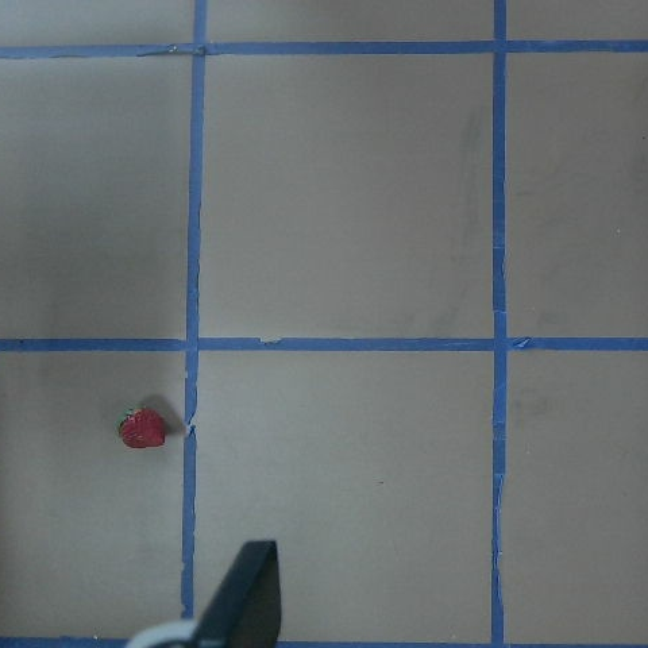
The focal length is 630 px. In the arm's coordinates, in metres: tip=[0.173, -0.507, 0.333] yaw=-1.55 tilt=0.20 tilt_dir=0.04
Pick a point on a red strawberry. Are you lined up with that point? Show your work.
Red strawberry: pixel (141, 428)
Spot straight below the gripper: (441, 438)
Gap right in the picture ≈ -0.225 m
Gap up in the picture ≈ 0.014 m
Picture right, in the arm's axes = (cos(yaw), sin(yaw)) = (cos(-1.55), sin(-1.55)) = (0.021, -1.000)
Picture up, in the arm's axes = (-sin(yaw), cos(yaw)) = (1.000, 0.021)
Move = gap right × picture right + gap up × picture up = -0.225 × (0.021, -1.000) + 0.014 × (1.000, 0.021) = (0.009, 0.225) m
Target = tip + move = (0.173, -0.507) + (0.009, 0.225) = (0.182, -0.282) m
Length of the move = √(0.009² + 0.225²) = 0.225 m
Lined up (within 0.02 m)? 0.225 ≥ 0.02, so no
